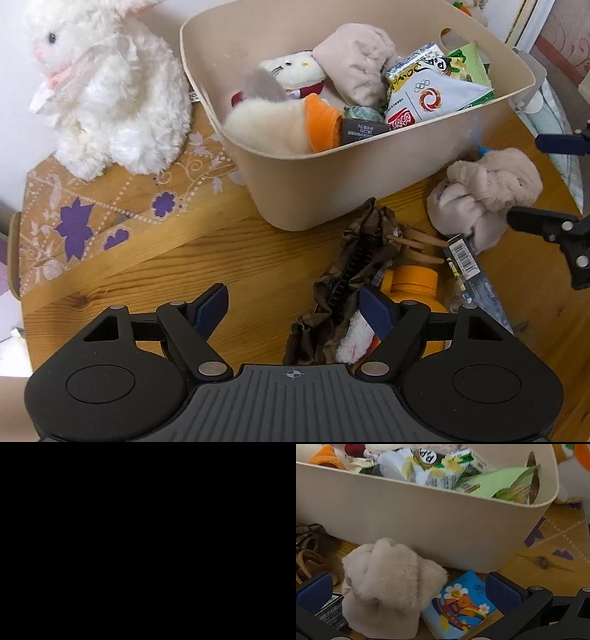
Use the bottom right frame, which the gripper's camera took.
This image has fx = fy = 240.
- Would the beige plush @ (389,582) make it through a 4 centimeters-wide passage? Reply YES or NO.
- NO
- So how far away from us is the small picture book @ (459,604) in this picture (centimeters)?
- 19.6 centimeters
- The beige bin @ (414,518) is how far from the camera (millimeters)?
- 176 millimeters
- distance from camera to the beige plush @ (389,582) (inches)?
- 5.4 inches
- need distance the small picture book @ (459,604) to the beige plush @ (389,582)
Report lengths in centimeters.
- 8.8 centimeters
